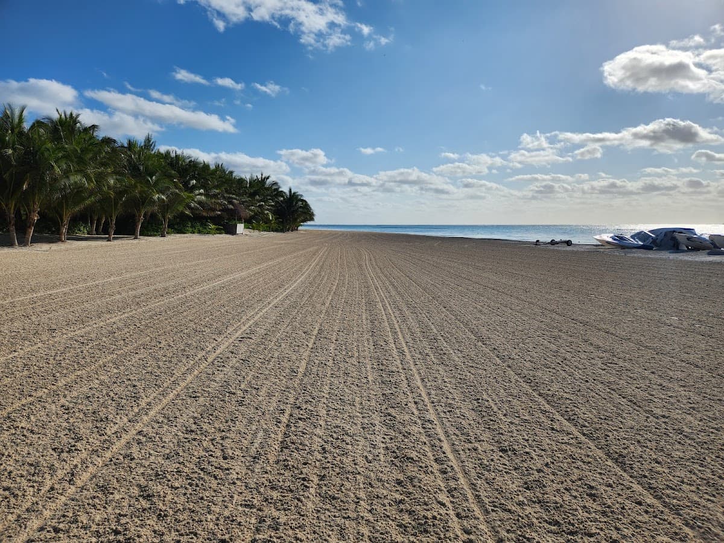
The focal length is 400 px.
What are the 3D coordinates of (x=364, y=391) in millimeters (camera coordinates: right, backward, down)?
(26, -3803, 1137)

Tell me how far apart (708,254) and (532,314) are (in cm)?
2222

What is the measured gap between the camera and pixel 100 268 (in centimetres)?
1159

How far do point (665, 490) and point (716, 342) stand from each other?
443cm

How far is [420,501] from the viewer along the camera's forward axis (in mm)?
2293

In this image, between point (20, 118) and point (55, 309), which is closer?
point (55, 309)

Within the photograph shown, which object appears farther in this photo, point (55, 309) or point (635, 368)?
point (55, 309)

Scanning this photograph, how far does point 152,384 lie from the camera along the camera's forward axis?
148 inches

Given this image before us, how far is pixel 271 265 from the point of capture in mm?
14336

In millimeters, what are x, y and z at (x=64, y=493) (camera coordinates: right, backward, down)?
(-1670, -2246, 1247)

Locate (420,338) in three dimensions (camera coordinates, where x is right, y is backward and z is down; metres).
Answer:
(0.82, -5.64, 0.94)

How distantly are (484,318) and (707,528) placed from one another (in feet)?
15.6

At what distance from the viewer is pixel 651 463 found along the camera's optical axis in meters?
2.69

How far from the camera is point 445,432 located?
3.05m

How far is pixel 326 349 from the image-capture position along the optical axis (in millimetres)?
5008

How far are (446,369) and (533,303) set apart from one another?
183 inches

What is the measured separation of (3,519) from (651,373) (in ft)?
18.1

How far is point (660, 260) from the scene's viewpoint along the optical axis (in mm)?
19297

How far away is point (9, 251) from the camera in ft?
51.5

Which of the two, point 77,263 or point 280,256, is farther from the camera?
point 280,256

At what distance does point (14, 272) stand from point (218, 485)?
37.4ft

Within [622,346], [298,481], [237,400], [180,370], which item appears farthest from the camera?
[622,346]

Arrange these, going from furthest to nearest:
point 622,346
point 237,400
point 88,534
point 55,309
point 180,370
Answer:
point 55,309
point 622,346
point 180,370
point 237,400
point 88,534
